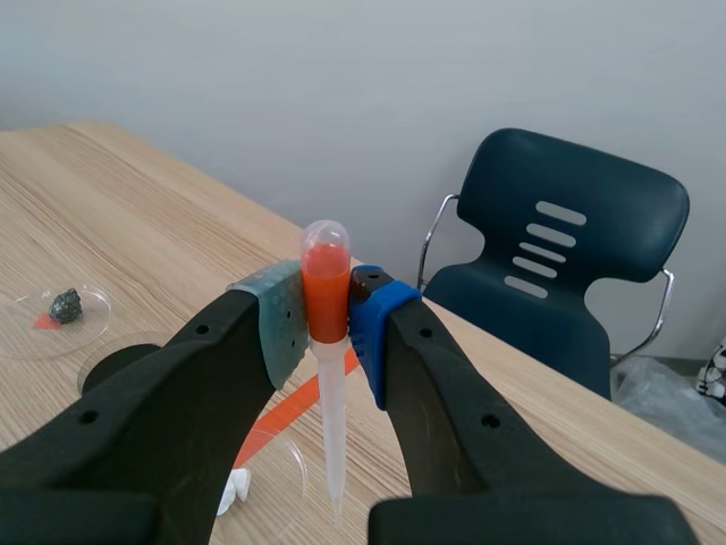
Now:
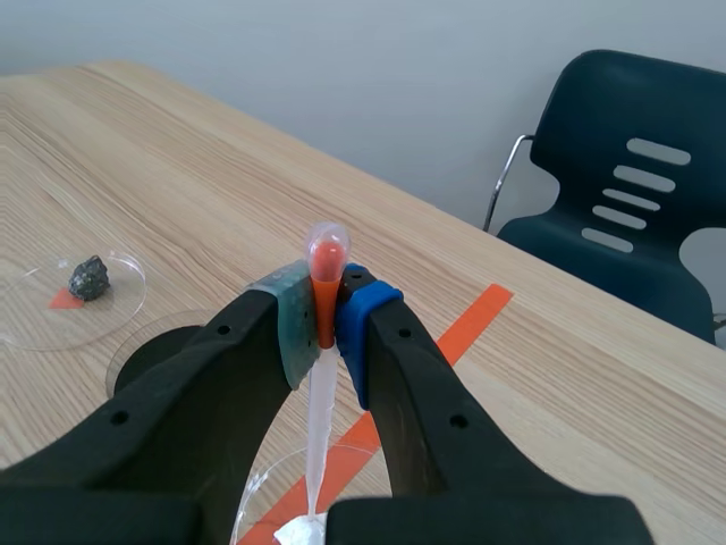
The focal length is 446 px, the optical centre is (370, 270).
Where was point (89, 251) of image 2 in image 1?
[65, 285]
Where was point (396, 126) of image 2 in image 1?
[343, 182]
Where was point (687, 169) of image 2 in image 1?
[585, 229]
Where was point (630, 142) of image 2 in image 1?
[538, 204]
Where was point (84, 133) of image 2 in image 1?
[63, 186]
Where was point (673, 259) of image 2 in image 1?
[579, 304]
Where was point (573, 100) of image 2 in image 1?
[490, 168]
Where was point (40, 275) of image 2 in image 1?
[25, 303]
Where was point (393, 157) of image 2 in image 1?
[340, 209]
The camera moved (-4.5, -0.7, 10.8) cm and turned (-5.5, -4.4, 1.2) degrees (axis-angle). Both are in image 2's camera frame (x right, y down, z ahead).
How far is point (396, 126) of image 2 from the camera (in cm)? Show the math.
In image 1: (343, 182)
Lens distortion: small
Corrected for the turn = (343, 182) rotated by (5.5, 4.4, -1.2) degrees = (375, 137)
Parallax in x = 375 - 396 = -21 px
Pixels from centre = 375 - 370 = 5 px
Depth = (focal length * move right - pixels from centre * move ahead) / parallax = (446 * (-4.5) - 5 * 10.8) / (-21) = (-2007 - 54) / (-21) = -2061 / (-21) = 98.1 cm
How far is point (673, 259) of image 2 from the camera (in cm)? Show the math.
In image 1: (579, 304)
Lens distortion: small
Corrected for the turn = (579, 304) rotated by (5.5, 4.4, -1.2) degrees = (622, 257)
Parallax in x = 622 - 673 = -51 px
Pixels from centre = 622 - 370 = 252 px
Depth = (focal length * move right - pixels from centre * move ahead) / parallax = (446 * (-4.5) - 252 * 10.8) / (-51) = (-2007 - 2721.6) / (-51) = -4728.6 / (-51) = 92.7 cm
